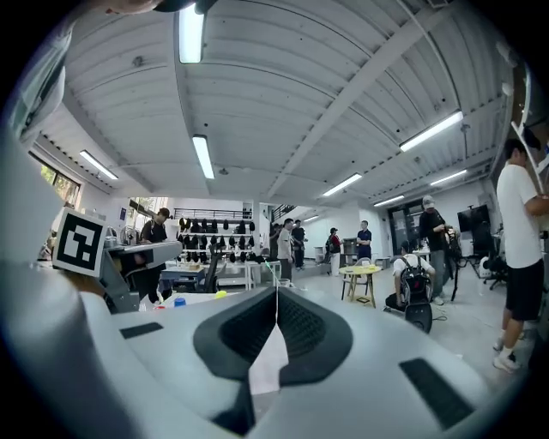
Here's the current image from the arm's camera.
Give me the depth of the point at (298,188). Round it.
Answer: Approx. 398 centimeters.
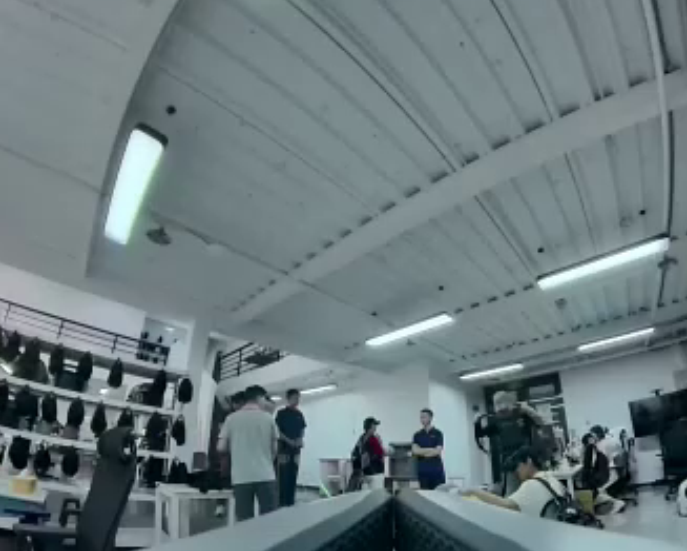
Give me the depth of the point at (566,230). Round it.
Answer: Approx. 254 centimeters.
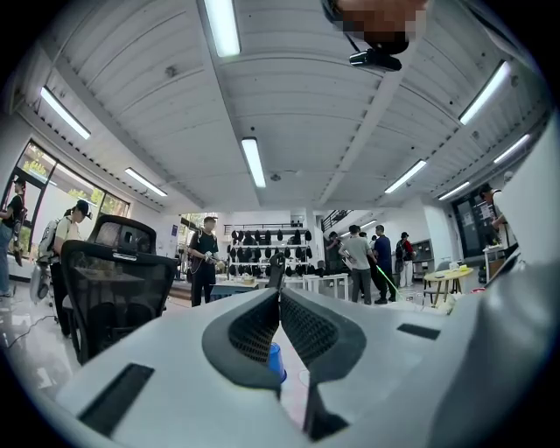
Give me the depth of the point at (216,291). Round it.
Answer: Approx. 181 centimeters.
